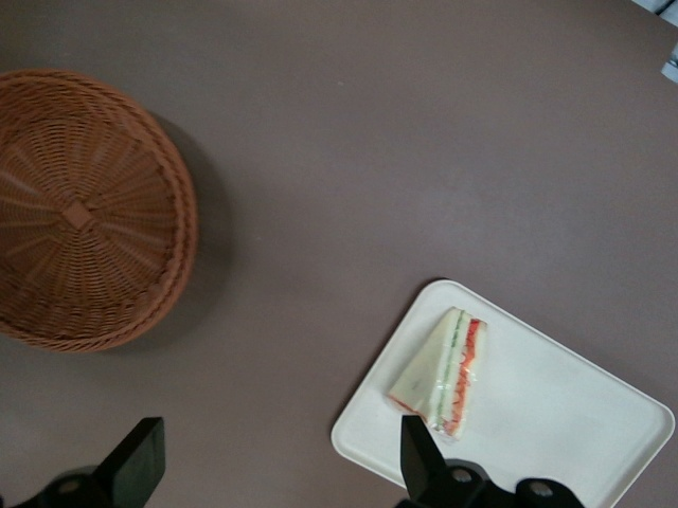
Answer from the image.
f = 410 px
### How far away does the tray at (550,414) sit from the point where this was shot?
517 mm from the camera.

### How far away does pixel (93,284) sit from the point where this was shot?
476 mm from the camera.

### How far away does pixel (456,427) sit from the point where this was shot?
506 mm from the camera.

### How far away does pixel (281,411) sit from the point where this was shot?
518 mm from the camera.

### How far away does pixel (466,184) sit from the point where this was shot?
471 mm from the camera.

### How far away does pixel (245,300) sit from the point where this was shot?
493 mm from the camera.

